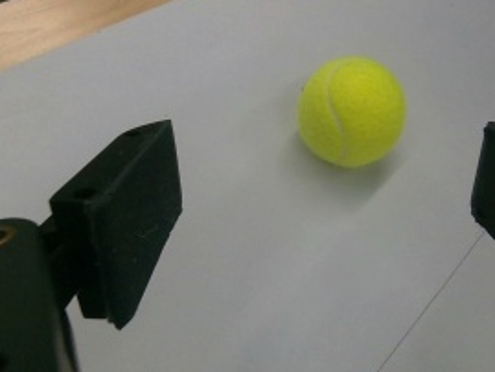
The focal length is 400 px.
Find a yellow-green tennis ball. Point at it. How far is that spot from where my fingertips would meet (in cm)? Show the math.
Where the fingertips would meet: at (319, 163), depth ~ 10.8 cm
Yellow-green tennis ball: at (352, 102), depth ~ 21.7 cm
Forward = object depth - fingertip depth = 21.7 - 10.8 = 10.9 cm
Right of the fingertips ~ 2.3 cm
Down from the fingertips ~ -3.8 cm
Distance = sqrt(forward**2 + right**2 + down**2) = sqrt(10.9**2 + 2.3**2 + (-3.8)**2) = 11.8 cm
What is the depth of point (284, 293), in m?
0.213
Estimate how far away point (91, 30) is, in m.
0.333
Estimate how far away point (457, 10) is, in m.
0.393
